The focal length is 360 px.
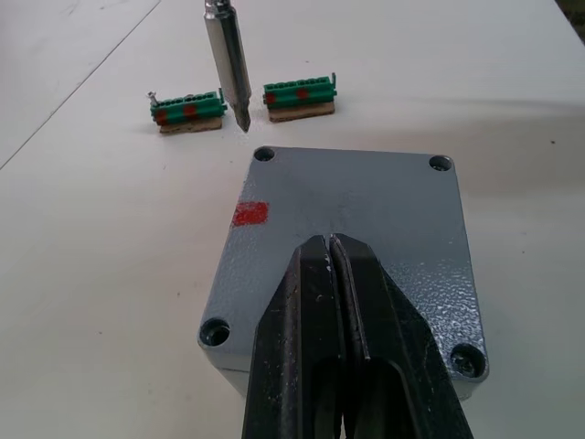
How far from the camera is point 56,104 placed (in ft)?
0.92

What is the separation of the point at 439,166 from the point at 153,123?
0.667 feet

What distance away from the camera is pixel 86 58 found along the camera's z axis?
32.8cm

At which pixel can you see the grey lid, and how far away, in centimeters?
(366, 206), 11.3 centimeters

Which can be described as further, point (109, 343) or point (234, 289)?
point (109, 343)

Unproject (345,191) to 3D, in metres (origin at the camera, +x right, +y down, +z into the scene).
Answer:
(0.018, -0.008, 0.117)

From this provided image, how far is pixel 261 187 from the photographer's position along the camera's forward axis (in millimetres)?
123

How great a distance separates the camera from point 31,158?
0.24 metres

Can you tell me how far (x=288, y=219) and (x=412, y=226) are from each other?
0.123ft

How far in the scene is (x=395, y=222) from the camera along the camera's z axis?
4.26 inches

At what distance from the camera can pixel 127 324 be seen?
0.521 ft

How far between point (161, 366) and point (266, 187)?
3.41 inches

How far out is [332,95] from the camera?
0.24m

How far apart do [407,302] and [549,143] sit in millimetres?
206

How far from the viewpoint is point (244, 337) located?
0.09 meters

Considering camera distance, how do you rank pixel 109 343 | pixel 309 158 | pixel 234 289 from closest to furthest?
pixel 234 289 < pixel 309 158 < pixel 109 343

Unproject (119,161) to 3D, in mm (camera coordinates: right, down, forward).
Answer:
(-111, -36, 231)

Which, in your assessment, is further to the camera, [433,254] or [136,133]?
[136,133]
